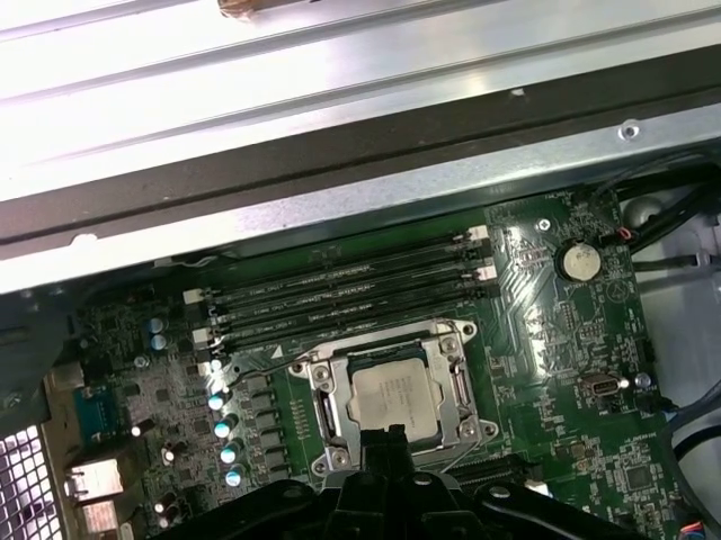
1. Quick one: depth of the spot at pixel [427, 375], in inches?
9.2 inches
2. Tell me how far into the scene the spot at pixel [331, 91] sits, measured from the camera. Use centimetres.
26.3 centimetres
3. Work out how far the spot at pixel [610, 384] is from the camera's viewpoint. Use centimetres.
23.0 centimetres
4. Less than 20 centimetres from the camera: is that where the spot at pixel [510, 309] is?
nope
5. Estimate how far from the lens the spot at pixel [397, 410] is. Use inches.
9.1 inches
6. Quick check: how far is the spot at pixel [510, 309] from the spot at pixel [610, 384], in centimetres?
6.2 centimetres
